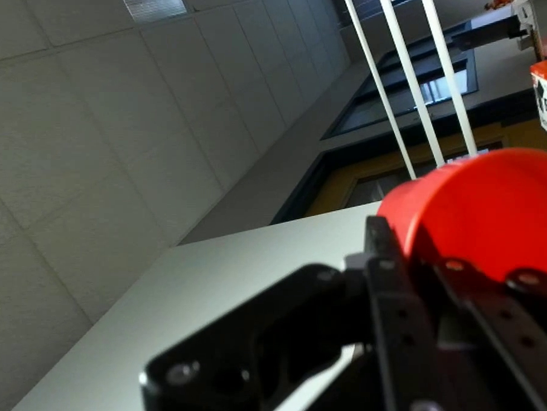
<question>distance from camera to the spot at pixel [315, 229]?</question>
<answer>Depth: 1524 mm.</answer>
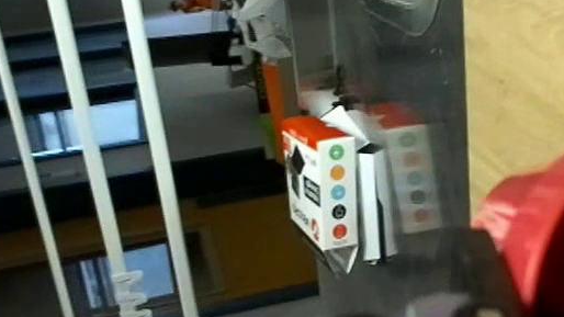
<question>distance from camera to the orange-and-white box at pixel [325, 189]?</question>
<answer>Depth: 1105 mm.</answer>
